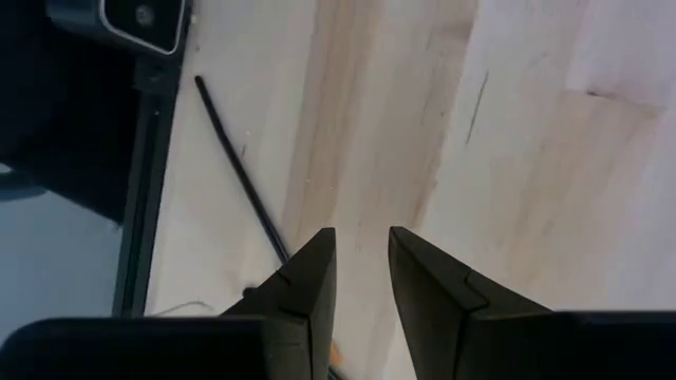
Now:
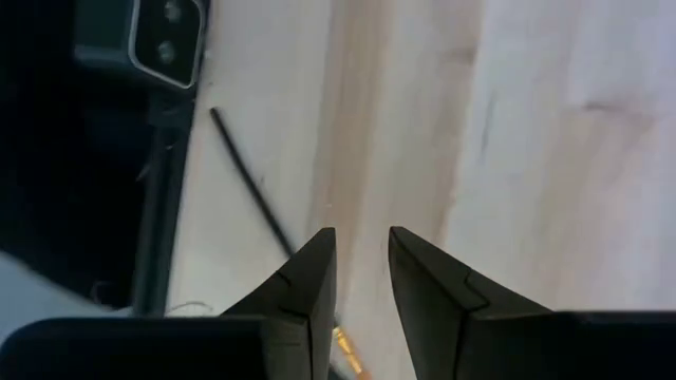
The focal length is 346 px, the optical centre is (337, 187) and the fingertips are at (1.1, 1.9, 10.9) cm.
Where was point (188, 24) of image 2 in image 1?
out of view
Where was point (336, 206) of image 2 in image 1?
[315, 182]
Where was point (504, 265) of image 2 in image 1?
[481, 252]
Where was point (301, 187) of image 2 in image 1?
[282, 161]
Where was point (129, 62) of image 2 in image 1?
[101, 25]
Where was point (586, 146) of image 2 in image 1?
[582, 134]
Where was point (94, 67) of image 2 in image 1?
[69, 28]
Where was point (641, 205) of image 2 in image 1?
[637, 200]
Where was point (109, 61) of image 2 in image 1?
[81, 23]
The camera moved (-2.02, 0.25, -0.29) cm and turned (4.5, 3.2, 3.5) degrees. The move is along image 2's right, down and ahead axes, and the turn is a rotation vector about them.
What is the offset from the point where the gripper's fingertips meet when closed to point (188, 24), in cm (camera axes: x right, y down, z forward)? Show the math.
Match in image 1: out of view, so can't triangulate
Estimated depth ≈ 15.9 cm
Right of the camera = (x - centre x) · depth / focal length = (188 - 337) · 15.9 / 346 = -6.8 cm
Down from the camera = (y - centre y) · depth / focal length = (24 - 187) · 15.9 / 346 = -7.5 cm
Offset = (right, down, depth) - fingertips = (-6.8, -7.5, 15.9) - (1.1, 1.9, 10.9) = (-7.9, -9.4, 5.0) cm
Would closing now pinch that exact spot? no
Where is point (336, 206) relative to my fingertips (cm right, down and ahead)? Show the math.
Match in image 1: (315, 182)
Lens distortion: small
Corrected for the turn = (315, 182) rotated by (-4.5, -3.2, -3.5) degrees = (296, 211)
Shift in x = 296 - 336 = -40 px
Pixels from centre = 296 - 337 = -41 px
Depth = (focal length · move right - pixels from centre · move ahead) / shift = (346 · (-2.02) - (-41) · (-0.29)) / (-40) = (-698.92 - 11.89) / (-40) = -710.81 / (-40) = 17.8 cm
Right of the camera = (x - centre x) · depth / focal length = (336 - 337) · 17.8 / 346 = -0.1 cm
Down from the camera = (y - centre y) · depth / focal length = (206 - 187) · 17.8 / 346 = 1.0 cm
Offset = (right, down, depth) - fingertips = (-0.1, 1.0, 17.8) - (1.1, 1.9, 10.9) = (-1.2, -0.9, 6.9) cm
Would closing now pinch that exact spot? no
